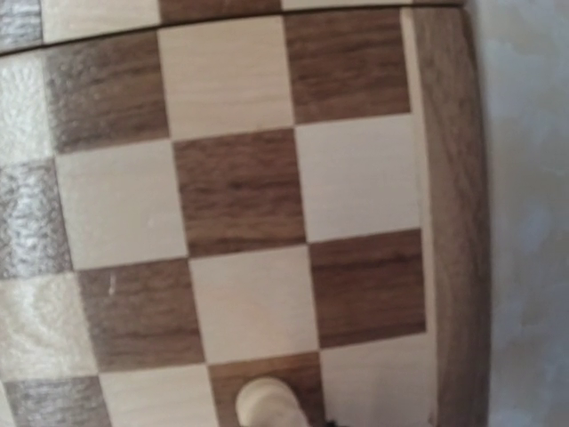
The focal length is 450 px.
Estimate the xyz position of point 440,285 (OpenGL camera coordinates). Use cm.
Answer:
(4.4, -2.0, -12.0)

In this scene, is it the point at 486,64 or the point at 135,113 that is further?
the point at 486,64

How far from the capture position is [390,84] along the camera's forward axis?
0.112m

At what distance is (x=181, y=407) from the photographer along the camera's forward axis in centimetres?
11.9

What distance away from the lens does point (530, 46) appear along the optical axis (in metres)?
0.139

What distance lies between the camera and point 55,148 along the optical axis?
108 mm

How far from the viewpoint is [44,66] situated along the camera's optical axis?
10.5 cm

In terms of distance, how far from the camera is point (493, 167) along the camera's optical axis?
0.143 metres

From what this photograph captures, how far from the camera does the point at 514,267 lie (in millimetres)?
149

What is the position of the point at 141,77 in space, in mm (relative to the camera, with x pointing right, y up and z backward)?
(-34, 34, -107)

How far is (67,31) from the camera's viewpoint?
10.4 centimetres

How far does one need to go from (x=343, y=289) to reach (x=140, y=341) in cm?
5.6

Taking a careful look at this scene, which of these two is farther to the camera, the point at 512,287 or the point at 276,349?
the point at 512,287

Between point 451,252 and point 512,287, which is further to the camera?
point 512,287

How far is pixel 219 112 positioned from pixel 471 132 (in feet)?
0.218

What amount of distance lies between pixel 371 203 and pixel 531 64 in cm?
8.3

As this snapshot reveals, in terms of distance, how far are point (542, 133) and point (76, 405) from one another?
0.566ft

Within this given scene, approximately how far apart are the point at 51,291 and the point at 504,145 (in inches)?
5.77

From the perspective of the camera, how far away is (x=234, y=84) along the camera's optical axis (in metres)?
0.109

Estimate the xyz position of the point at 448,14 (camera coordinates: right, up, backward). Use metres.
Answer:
(0.045, 0.053, -0.110)

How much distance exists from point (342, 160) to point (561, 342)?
11.9cm
